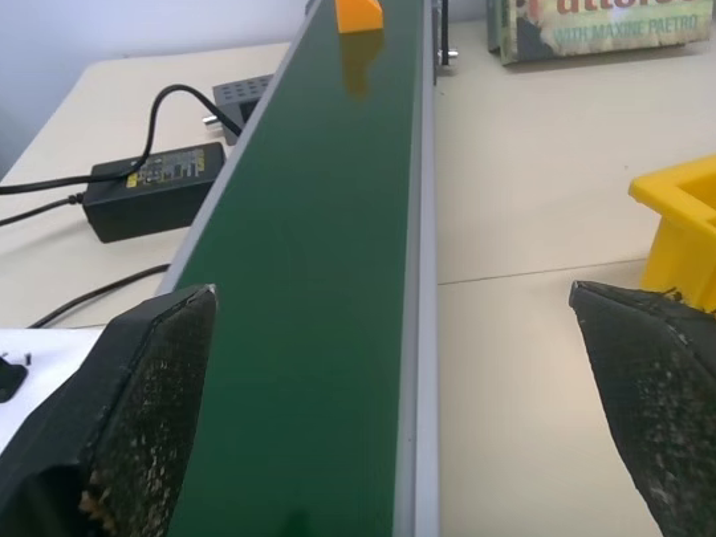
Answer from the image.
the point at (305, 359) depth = 6.0 in.
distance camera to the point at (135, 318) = 3.0 in.
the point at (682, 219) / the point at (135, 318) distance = 7.0 in.
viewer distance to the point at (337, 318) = 6.4 in.
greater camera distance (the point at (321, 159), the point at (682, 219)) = The point at (321, 159).
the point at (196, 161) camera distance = 13.5 in.
